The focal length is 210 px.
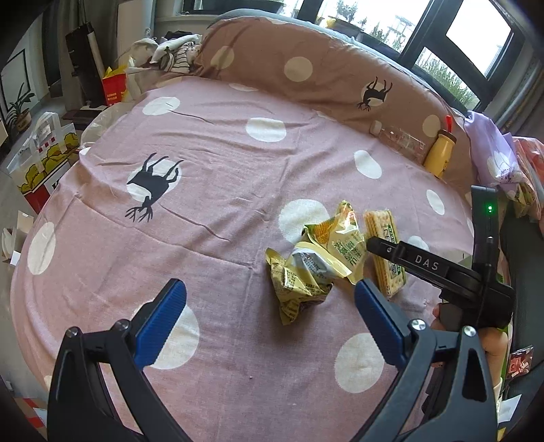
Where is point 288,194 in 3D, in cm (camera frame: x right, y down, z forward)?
(2.1, -3.6, 26.5)

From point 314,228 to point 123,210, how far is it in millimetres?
221

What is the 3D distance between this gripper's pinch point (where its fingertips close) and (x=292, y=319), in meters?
0.081

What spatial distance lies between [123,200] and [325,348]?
27.5cm

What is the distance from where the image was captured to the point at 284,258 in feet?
0.717

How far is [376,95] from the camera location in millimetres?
407

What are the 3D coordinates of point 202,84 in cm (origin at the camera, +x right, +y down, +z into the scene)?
(-15.5, -30.7, 37.2)

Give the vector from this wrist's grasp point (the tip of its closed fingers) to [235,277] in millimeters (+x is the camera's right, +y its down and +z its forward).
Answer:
(-36, 19, 66)

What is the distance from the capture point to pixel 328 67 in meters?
0.389

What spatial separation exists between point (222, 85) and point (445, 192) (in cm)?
61.5

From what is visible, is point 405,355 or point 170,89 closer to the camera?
point 405,355

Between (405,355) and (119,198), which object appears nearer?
(405,355)

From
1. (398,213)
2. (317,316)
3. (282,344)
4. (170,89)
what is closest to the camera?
(282,344)

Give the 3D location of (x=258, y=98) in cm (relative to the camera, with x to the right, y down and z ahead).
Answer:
(-3.0, -25.8, 38.0)

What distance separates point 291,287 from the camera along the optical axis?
0.159 meters

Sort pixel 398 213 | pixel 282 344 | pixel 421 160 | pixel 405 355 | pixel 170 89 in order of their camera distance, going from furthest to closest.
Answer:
1. pixel 421 160
2. pixel 170 89
3. pixel 398 213
4. pixel 282 344
5. pixel 405 355

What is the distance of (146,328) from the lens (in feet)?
0.213

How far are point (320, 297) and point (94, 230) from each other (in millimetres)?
245

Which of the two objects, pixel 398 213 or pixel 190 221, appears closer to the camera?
pixel 190 221

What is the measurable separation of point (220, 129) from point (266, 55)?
279mm

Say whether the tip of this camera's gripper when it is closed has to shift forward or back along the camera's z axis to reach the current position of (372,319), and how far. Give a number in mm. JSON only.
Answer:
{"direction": "back", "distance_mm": 46}

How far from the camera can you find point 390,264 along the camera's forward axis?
208 millimetres

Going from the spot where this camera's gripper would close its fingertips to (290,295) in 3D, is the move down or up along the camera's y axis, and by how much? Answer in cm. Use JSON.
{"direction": "down", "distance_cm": 2.5}

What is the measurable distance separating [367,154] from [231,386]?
425 millimetres

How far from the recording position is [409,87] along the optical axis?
0.377 metres

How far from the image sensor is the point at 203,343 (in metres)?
0.156

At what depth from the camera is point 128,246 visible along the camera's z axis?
176mm
